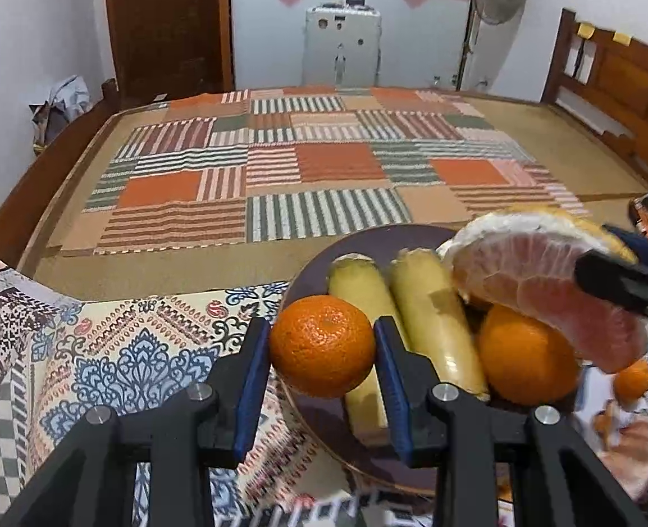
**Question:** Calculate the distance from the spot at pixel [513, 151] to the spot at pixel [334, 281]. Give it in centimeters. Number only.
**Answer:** 89.3

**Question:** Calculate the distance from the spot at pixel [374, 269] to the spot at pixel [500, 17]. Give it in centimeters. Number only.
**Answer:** 182.1

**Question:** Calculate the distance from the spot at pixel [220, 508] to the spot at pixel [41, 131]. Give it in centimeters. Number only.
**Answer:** 177.3

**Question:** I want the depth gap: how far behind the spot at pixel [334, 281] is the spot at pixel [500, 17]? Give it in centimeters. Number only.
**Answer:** 103.2

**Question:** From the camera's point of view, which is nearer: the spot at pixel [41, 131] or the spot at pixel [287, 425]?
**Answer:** spot at pixel [287, 425]

